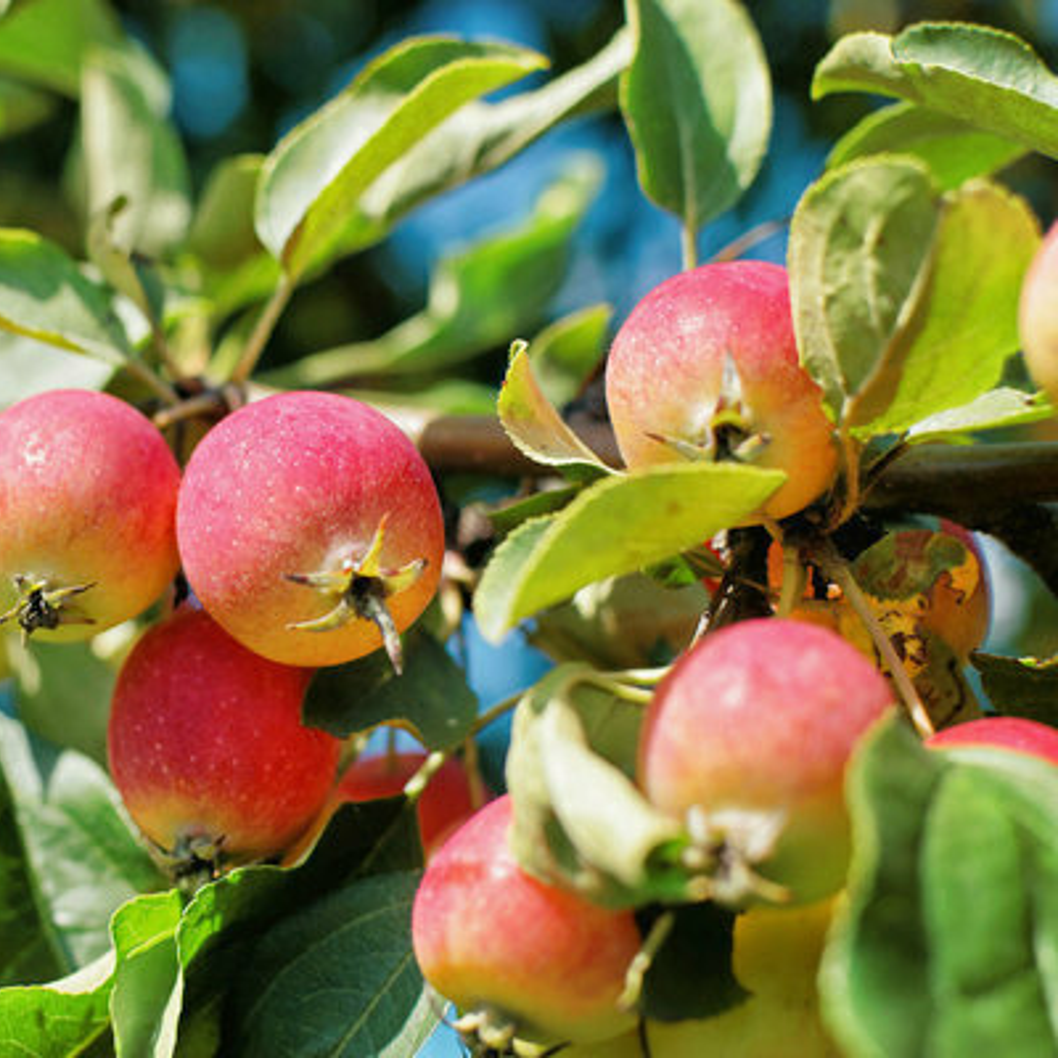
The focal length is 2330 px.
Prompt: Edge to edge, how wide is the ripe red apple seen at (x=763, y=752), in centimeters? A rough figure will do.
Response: 4cm

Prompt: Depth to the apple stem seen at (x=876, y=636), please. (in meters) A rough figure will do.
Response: 0.34m

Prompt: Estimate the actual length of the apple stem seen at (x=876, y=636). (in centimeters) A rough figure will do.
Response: 3cm

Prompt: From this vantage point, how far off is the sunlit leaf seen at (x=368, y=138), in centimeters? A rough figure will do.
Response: 40cm

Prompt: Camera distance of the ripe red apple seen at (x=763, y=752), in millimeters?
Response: 303mm

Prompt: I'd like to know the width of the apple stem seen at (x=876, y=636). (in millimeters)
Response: 2mm

